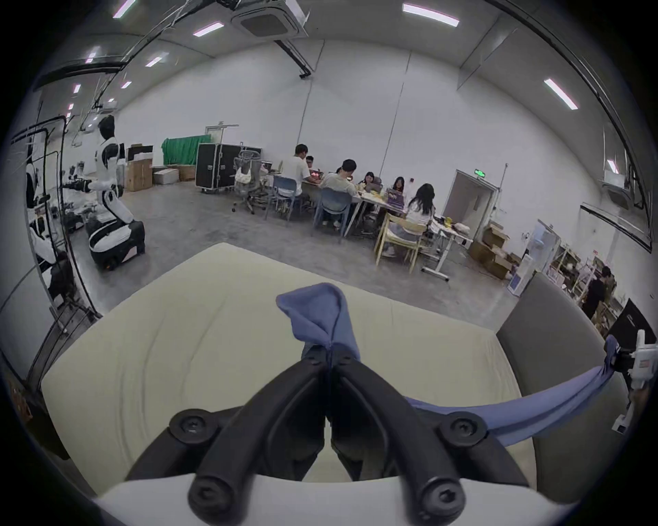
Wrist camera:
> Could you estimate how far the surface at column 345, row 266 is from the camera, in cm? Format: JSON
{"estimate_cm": 235}
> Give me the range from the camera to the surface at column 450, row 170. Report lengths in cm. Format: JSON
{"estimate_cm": 426}
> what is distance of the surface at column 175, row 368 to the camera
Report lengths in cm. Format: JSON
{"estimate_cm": 43}
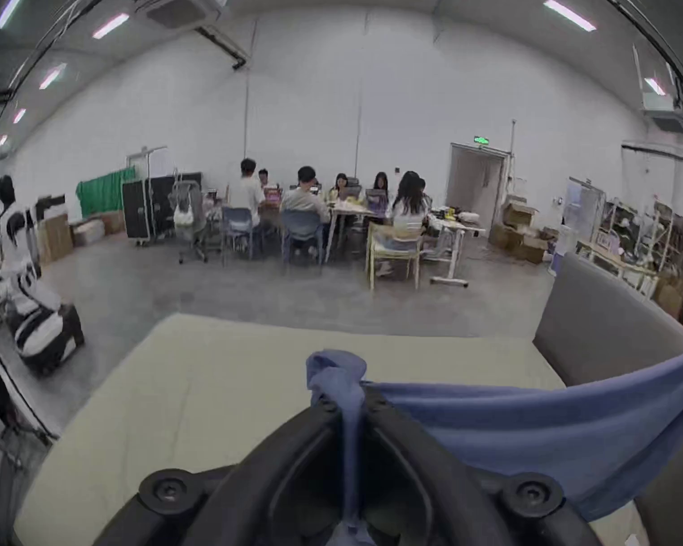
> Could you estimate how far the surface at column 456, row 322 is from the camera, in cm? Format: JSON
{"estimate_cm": 218}
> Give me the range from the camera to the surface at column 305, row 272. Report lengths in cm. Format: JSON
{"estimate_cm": 311}
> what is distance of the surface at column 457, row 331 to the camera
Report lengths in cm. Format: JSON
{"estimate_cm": 205}
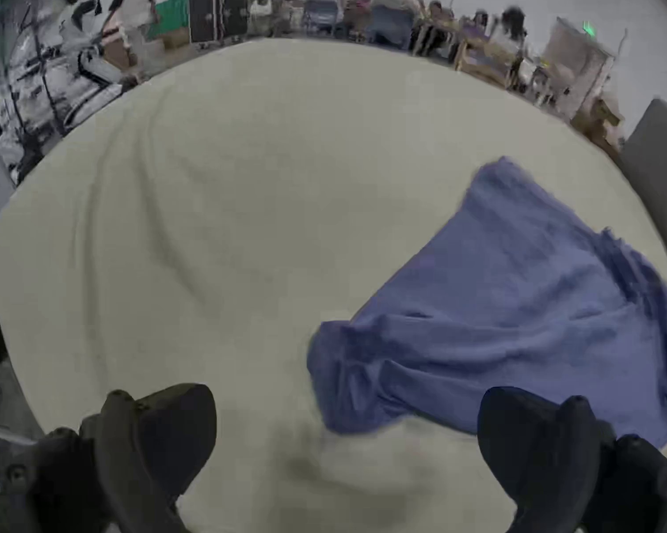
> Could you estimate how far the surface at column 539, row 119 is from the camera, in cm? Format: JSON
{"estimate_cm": 52}
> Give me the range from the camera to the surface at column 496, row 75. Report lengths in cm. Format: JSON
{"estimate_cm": 163}
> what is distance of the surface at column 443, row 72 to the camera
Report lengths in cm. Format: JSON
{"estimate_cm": 63}
